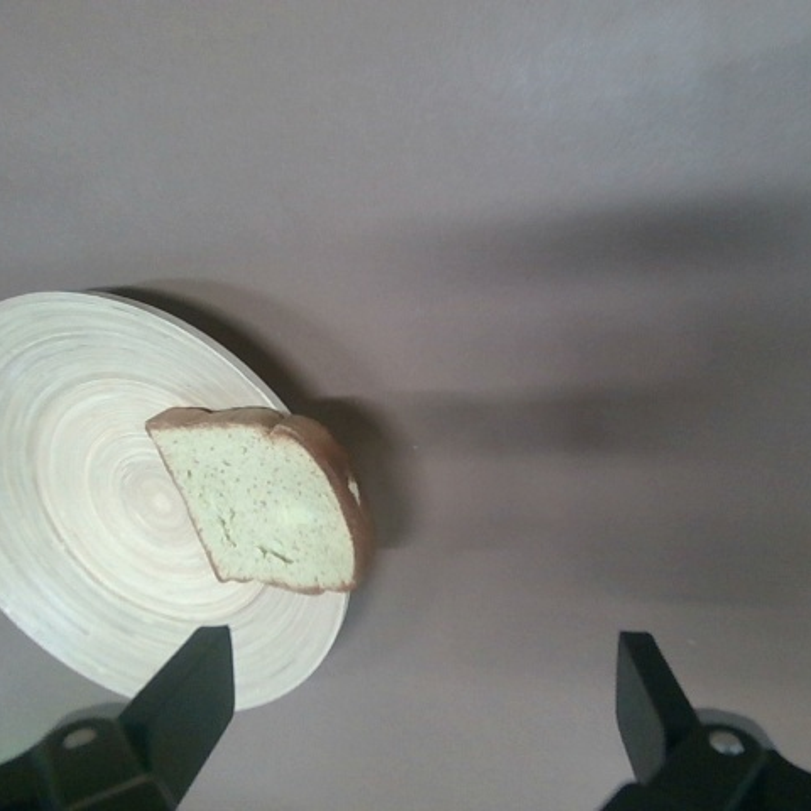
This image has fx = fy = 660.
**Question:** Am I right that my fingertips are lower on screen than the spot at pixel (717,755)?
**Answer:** No.

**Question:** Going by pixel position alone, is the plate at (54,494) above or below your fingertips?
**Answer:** Above.

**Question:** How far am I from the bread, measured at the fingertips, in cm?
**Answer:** 21.4 cm.

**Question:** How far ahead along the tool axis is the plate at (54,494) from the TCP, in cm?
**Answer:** 29.1 cm.

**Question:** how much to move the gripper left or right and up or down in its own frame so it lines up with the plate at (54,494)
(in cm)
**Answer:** Left 28.0 cm and down 3.4 cm.

